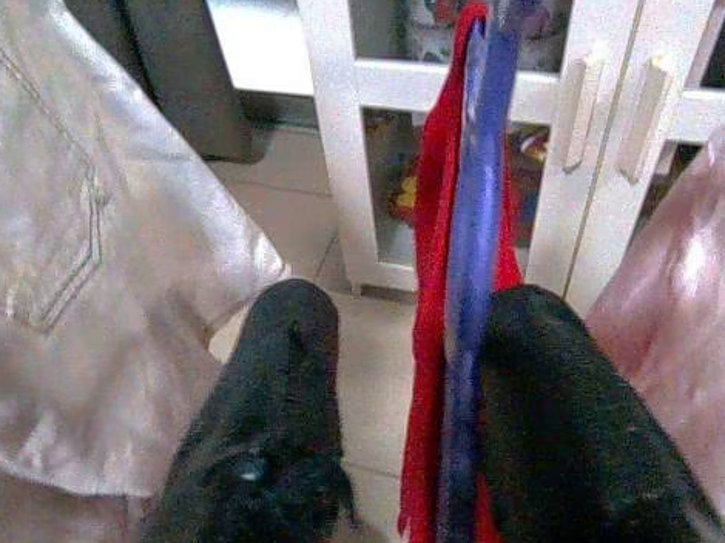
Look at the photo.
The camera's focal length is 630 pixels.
The spot at [266, 421] is at a depth of 6.9cm.
The distance from the camera to the spot at [97, 375] is 38.1cm.
distance from the spot at [577, 472] to the spot at [266, 421] is roughly 3.3cm
